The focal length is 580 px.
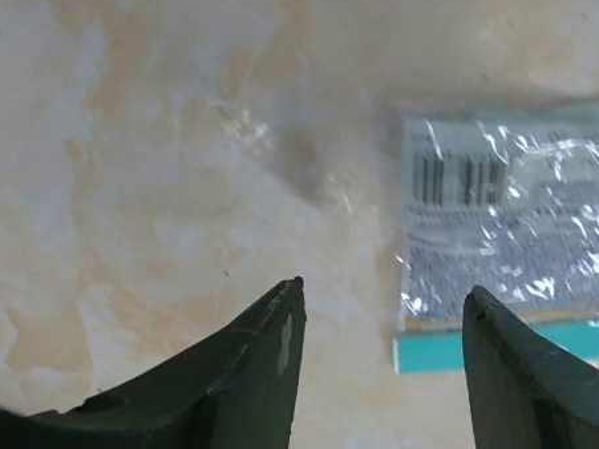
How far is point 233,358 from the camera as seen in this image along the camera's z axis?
9.5cm

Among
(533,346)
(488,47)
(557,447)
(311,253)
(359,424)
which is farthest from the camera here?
(359,424)

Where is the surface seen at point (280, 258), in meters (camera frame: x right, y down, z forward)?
(-0.005, 0.010, 0.180)

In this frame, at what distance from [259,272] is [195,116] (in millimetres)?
54

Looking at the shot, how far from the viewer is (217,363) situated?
0.307 ft

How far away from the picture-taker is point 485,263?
0.164 meters

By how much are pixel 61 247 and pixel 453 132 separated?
0.406 feet

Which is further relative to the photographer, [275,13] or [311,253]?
[311,253]

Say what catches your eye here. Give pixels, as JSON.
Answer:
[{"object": "small clear-wrapped packet", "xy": [523, 226]}]

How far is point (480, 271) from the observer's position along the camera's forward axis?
0.545 feet

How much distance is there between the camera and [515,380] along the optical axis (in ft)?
0.277

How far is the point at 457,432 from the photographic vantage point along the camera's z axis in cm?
21.9

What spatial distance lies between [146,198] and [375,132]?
69 millimetres

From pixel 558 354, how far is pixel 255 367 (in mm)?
51

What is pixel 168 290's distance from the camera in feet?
0.632

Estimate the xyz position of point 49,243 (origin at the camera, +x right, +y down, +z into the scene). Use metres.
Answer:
(-0.075, 0.006, 0.187)

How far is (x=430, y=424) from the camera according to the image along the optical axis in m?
0.218

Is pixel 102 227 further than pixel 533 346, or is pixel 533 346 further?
pixel 102 227
